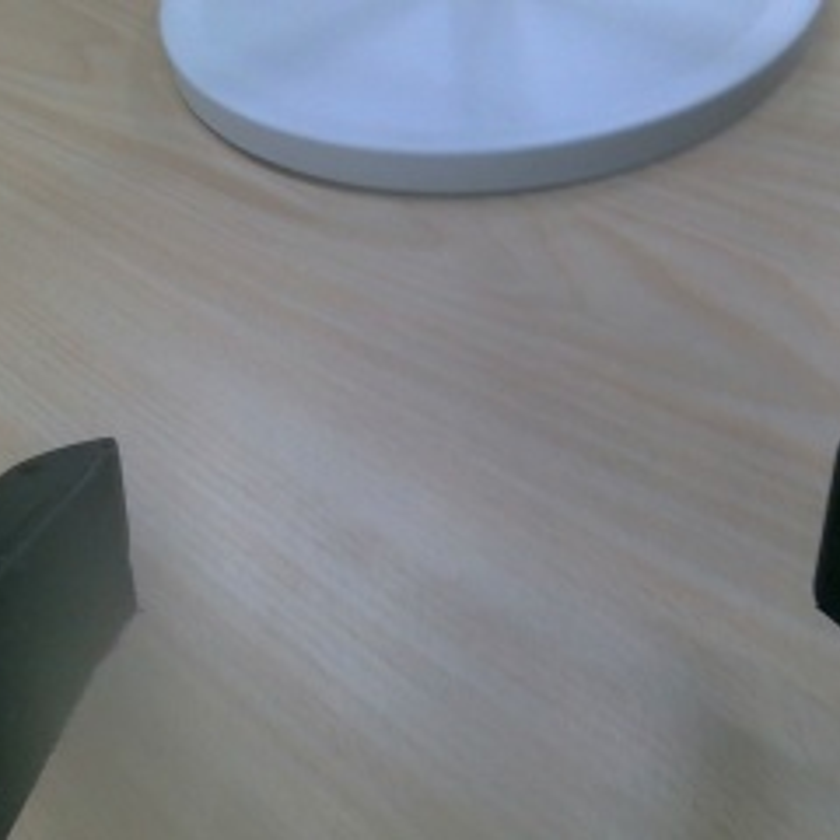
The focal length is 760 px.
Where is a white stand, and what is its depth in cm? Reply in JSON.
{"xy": [393, 96], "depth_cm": 20.3}
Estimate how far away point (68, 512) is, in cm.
7.6
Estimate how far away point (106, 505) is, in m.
0.08
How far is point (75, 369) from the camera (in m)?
0.18
